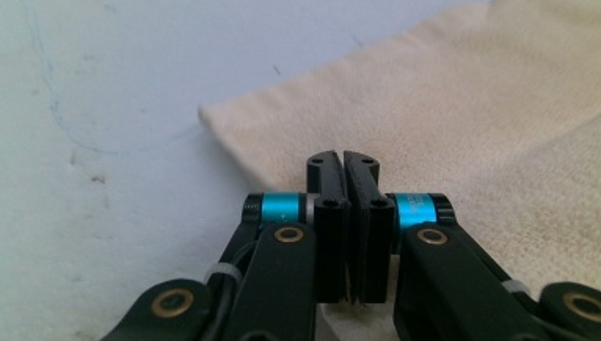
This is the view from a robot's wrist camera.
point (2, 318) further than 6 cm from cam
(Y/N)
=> Y
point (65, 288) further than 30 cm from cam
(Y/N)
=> N
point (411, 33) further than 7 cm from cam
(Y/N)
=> Y
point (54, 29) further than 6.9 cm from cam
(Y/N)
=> Y
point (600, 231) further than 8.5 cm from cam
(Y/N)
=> Y
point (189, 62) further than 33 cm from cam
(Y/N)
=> N
